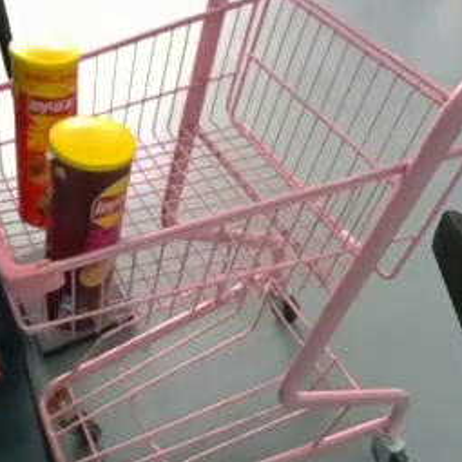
Prompt: To tow the yellow lid toward the nearer side edge of the picture, do you pull it left?
Response: Yes.

Prompt: To focus on the cart instead of the yellow lid, should a photographer set the lens farther or nearer?
Response: Farther.

